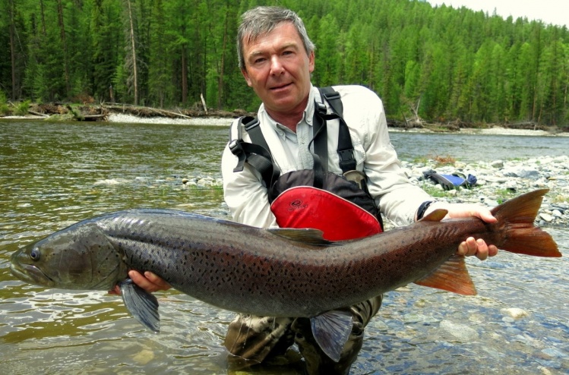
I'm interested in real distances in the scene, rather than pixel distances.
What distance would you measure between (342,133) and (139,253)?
1.56 m

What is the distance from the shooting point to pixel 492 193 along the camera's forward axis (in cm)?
873

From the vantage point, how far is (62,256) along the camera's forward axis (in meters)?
2.52

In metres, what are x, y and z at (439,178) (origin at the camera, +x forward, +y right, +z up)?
(9.52, 3.21, 0.18)

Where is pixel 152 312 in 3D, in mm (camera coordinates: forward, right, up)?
(2512, -723, -684)

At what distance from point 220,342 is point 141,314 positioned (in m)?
1.10

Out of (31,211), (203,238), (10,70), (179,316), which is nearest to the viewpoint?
(203,238)

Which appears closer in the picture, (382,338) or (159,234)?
(159,234)

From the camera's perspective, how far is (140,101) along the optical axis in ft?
170

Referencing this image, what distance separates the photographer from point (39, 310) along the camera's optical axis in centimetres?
378

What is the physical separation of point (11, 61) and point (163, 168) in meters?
49.5

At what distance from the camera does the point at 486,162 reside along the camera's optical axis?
55.0ft

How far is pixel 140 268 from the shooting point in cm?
253

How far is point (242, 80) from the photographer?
58344 millimetres

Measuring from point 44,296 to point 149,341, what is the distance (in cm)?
136

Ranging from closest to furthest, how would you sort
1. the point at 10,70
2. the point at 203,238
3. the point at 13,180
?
the point at 203,238, the point at 13,180, the point at 10,70

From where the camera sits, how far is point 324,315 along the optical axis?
8.32 feet

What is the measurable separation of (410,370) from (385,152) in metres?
1.48

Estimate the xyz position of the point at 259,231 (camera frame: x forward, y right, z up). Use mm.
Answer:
(2545, -139, -246)

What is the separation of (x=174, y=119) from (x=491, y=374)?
40746mm

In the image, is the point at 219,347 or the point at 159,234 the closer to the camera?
the point at 159,234

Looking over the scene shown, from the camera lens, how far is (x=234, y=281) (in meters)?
2.48

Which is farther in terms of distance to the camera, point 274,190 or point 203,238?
point 274,190
